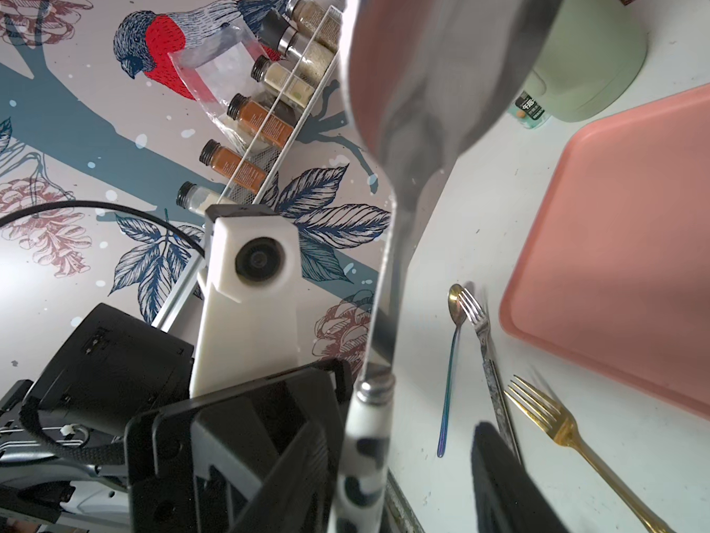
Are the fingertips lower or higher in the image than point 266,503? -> Higher
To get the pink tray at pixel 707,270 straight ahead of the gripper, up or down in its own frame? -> Down
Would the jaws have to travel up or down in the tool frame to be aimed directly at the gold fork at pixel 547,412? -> Down
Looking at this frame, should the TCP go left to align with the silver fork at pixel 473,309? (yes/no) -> No
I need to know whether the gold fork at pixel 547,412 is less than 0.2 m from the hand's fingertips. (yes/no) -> No
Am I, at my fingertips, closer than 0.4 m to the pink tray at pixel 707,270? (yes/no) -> Yes
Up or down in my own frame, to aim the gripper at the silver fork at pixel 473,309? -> Down
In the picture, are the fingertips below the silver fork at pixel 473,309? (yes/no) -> Yes
